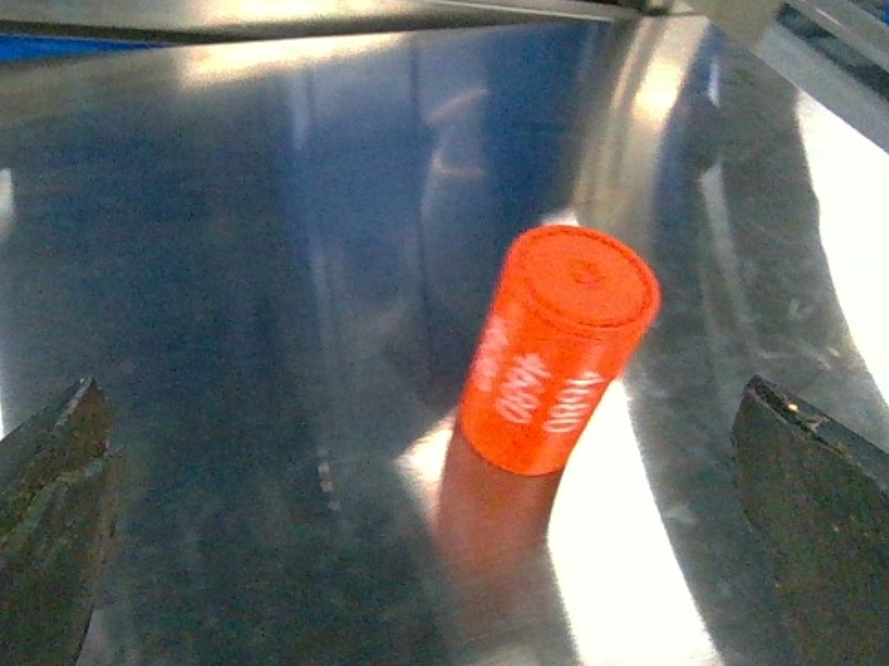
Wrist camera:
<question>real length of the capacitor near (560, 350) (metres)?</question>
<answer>roughly 0.093 m</answer>
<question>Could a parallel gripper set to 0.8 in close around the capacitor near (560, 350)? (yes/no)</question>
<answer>no</answer>
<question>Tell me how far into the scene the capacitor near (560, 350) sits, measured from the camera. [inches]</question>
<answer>roughly 8.8 in</answer>
